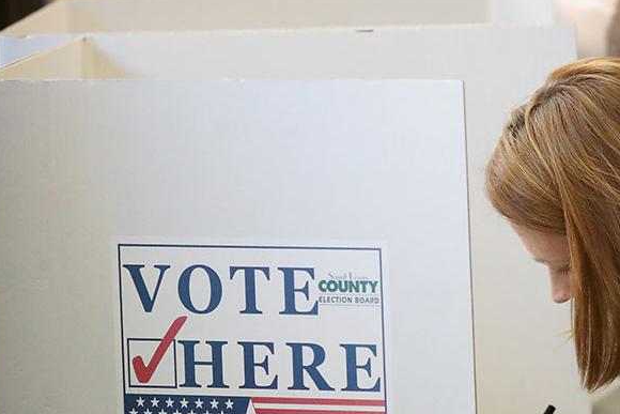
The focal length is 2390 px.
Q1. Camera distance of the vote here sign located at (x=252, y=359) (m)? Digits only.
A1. 2.286

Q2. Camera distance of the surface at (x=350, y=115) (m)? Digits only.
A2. 2.234

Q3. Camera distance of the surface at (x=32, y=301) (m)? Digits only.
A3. 2.313

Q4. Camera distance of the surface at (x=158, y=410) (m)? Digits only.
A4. 2.307

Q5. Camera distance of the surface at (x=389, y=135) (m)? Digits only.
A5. 2.228

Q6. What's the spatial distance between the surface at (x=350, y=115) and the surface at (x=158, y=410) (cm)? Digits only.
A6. 34.5

